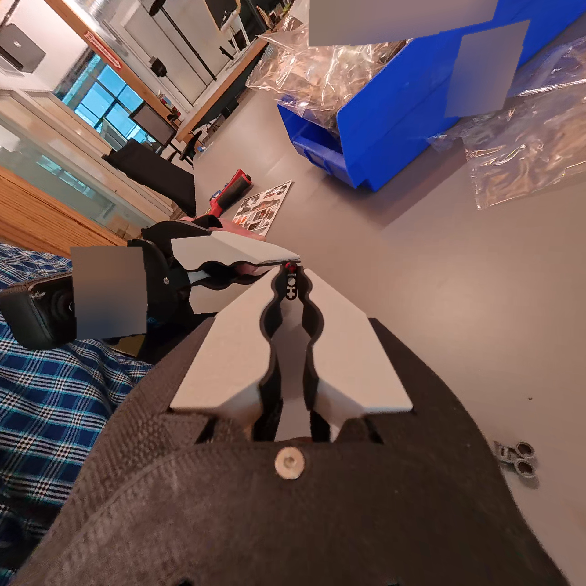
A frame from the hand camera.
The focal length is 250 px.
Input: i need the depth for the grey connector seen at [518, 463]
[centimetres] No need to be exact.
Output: 12
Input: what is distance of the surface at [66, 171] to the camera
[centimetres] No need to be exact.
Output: 339
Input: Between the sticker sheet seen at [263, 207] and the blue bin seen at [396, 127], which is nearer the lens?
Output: blue bin
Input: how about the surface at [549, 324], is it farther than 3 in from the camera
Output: Yes.
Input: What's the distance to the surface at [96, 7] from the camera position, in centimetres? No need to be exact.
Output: 412
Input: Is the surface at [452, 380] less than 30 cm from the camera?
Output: Yes.
